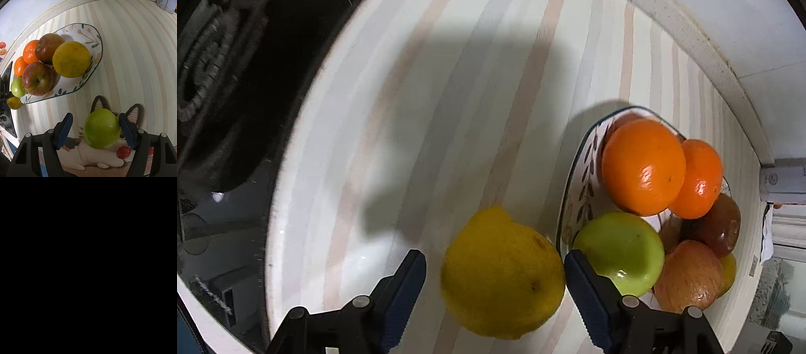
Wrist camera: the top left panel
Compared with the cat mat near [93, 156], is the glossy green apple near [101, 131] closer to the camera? Yes.
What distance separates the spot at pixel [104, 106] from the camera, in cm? Roughly 13.9 centimeters.
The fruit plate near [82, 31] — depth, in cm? Roughly 14.6 centimeters.
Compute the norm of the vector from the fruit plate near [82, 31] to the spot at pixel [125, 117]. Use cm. Roughly 17.4 centimeters.
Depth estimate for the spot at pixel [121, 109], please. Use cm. Roughly 12.9 centimeters.
